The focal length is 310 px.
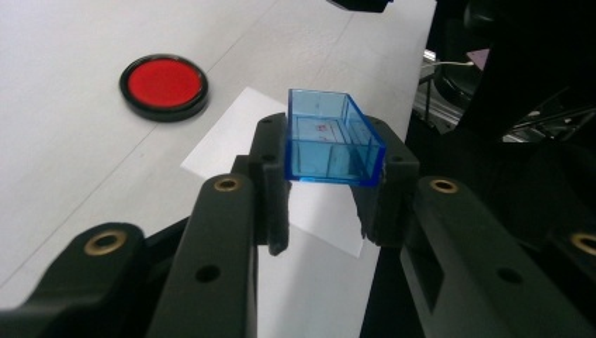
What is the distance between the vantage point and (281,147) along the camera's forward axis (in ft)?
0.30

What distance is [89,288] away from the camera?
48 millimetres

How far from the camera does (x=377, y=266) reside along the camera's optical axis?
234 mm

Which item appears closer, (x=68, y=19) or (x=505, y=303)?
(x=505, y=303)

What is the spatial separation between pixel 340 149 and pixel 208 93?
0.22 meters

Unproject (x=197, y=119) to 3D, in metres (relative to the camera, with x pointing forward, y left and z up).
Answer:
(0.256, 0.084, 0.042)

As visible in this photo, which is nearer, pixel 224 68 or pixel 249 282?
pixel 249 282

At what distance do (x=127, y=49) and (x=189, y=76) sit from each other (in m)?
0.07

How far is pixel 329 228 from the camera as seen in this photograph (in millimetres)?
231

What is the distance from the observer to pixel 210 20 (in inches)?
12.93

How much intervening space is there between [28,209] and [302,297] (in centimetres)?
18.2

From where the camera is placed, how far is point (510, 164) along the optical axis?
336 mm

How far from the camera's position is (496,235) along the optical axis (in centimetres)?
6.1

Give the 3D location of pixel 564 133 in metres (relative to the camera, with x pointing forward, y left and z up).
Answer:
(0.774, -0.681, 0.092)

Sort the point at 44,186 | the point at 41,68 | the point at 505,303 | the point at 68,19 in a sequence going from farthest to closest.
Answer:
the point at 68,19
the point at 41,68
the point at 44,186
the point at 505,303

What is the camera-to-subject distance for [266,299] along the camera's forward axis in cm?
19.4

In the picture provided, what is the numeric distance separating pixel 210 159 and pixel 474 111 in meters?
0.41
